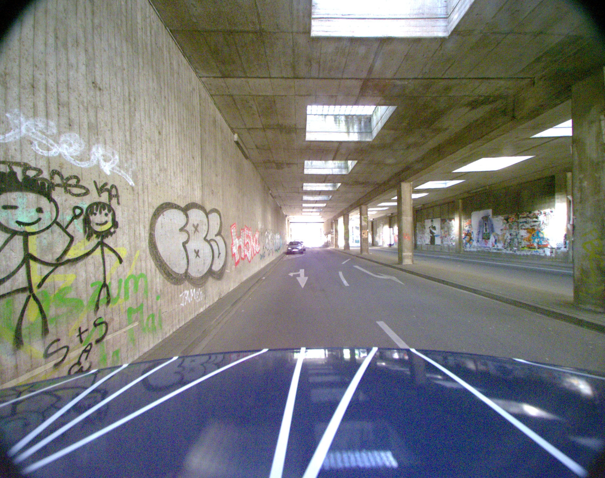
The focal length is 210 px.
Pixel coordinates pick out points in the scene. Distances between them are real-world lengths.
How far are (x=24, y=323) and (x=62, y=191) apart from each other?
1.12 meters

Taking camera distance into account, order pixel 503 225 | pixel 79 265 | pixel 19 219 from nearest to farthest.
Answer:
pixel 19 219 < pixel 79 265 < pixel 503 225

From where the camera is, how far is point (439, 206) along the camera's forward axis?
812 inches

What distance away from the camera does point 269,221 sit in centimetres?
1403

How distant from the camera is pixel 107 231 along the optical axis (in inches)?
92.4

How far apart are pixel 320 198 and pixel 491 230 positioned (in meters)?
12.6

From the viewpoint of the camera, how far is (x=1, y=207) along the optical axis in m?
1.51

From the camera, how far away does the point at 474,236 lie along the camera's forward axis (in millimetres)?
16455

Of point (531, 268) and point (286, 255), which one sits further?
point (286, 255)

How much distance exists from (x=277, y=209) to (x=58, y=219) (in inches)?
683

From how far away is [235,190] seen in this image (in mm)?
6992

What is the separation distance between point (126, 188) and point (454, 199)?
21.9 m

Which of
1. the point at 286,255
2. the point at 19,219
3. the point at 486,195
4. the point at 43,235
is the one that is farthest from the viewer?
the point at 286,255

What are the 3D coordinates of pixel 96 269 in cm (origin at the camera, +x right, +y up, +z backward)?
(-214, -29, -219)

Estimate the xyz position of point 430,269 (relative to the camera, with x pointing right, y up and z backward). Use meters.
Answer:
(5.69, -1.27, -9.50)

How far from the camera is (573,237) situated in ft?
12.7

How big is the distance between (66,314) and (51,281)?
0.33 m

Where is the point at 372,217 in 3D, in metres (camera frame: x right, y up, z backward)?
(11.63, 4.07, -35.97)

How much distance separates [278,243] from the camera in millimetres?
19677

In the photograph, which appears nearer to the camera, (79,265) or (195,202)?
(79,265)

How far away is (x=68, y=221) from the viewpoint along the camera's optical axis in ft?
6.46

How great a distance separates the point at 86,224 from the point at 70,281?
1.85 ft
